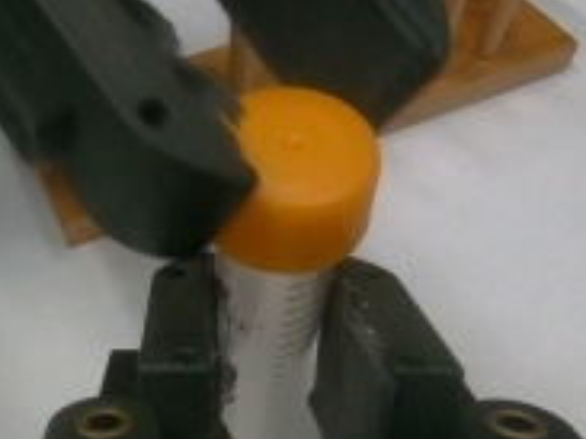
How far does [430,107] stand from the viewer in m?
0.307

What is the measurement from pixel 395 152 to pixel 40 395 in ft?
0.566

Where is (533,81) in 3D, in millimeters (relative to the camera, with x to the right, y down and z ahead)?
(106, -61, 336)

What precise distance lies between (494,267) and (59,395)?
161mm

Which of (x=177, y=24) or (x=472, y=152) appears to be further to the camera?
(x=177, y=24)

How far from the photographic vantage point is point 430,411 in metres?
0.073

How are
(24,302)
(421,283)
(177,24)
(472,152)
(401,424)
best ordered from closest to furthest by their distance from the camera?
(401,424) < (24,302) < (421,283) < (472,152) < (177,24)

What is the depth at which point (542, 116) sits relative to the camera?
322 mm

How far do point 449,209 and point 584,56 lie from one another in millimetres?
125

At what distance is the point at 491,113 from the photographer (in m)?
0.320

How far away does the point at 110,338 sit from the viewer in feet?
0.752

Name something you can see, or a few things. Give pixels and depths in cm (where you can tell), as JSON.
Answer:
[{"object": "orange-capped clear tube", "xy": [296, 184]}, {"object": "wooden rack", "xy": [485, 46], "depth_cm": 31.3}]

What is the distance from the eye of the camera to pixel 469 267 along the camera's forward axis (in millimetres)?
264

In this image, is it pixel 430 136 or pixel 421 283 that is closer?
pixel 421 283

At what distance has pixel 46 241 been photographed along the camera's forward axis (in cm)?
25.4

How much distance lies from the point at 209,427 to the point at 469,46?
0.280m

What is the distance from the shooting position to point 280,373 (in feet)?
0.338

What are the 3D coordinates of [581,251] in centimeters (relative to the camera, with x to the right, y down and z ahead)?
(10.5, 1.3, 27.3)
